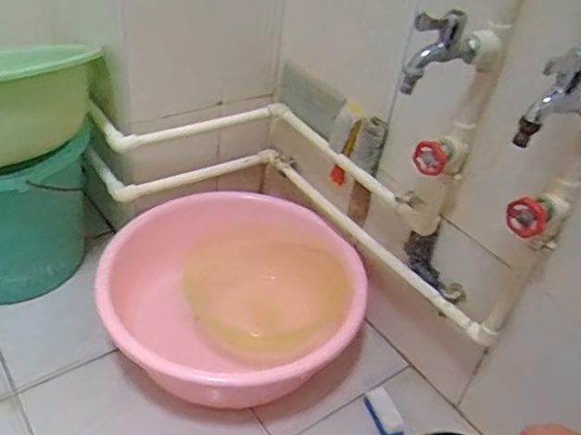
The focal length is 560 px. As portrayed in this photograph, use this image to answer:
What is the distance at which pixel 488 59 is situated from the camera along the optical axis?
67.9cm

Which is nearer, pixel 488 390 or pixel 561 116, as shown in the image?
pixel 561 116

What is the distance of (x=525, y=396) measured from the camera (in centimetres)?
90.7

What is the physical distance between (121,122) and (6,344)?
0.454 meters

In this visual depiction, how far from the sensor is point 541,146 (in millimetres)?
669

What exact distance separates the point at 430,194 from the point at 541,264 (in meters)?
0.194

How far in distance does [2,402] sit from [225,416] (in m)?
0.352

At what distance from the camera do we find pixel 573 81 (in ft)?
1.782

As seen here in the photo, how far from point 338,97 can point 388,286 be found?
360 mm

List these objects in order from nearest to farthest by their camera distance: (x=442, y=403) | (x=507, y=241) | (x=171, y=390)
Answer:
1. (x=507, y=241)
2. (x=171, y=390)
3. (x=442, y=403)

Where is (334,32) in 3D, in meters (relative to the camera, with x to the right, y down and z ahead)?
(0.079, -0.329, 0.996)

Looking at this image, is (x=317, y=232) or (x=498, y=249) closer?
(x=498, y=249)

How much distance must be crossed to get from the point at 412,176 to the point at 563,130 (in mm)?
298

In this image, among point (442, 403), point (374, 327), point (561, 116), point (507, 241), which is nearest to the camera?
point (561, 116)

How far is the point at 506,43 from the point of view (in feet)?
2.258

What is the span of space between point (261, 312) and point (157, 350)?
0.198 m

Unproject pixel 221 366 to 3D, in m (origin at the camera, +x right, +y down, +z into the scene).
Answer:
(-0.121, 0.262, 0.987)

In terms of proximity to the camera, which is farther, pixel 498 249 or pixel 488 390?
pixel 488 390

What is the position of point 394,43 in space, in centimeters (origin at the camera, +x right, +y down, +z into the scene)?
(16.6, -27.7, 89.2)

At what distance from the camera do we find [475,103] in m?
0.734

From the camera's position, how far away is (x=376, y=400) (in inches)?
38.85

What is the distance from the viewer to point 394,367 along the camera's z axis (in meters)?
1.078

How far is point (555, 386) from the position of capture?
86.0cm
